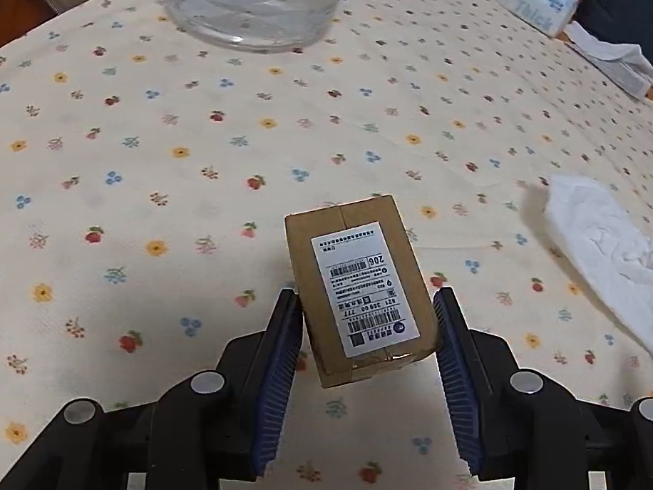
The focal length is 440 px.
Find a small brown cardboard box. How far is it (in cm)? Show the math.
Pixel: (361, 287)
Edge pixels: (340, 205), (384, 372)
Span in the image = √((384 − 340)² + (372 − 205)²) = 173 px
Real span ≈ 4.6 cm
Distance = focal length × real span / span in the image = 440 × 4.6 / 173 = 11.7 cm
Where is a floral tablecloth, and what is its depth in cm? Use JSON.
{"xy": [80, 191], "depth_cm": 15.1}
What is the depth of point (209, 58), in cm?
23.5
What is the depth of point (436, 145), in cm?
24.8
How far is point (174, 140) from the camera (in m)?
0.186
